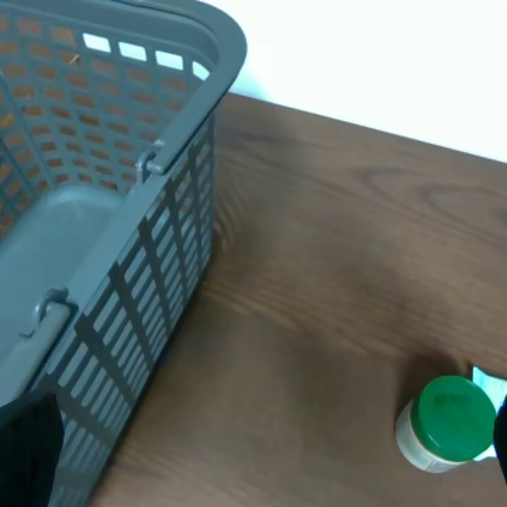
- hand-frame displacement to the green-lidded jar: Right 140 millimeters, down 216 millimeters and forward 204 millimeters.
